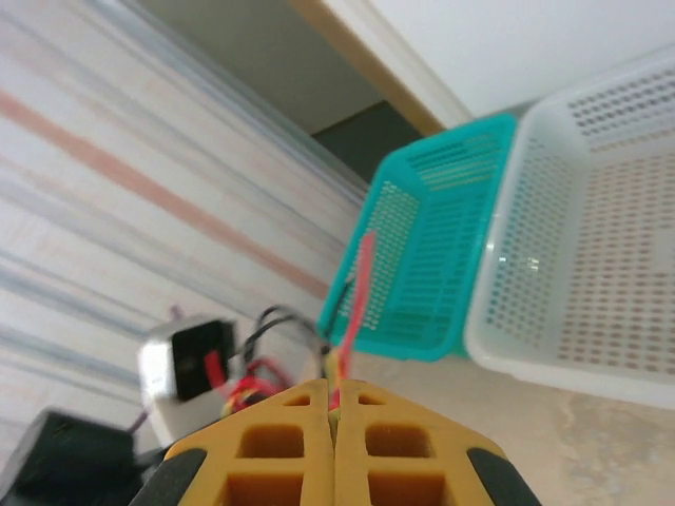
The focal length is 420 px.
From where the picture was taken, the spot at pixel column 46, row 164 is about 63 cm away.
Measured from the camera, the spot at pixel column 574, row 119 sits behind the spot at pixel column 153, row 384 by 28 cm.
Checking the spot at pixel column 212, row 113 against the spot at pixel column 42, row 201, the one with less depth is the spot at pixel column 42, row 201.
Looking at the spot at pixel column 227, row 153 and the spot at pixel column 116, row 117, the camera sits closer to the spot at pixel column 116, row 117.
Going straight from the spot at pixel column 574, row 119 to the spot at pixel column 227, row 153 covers 58 cm.
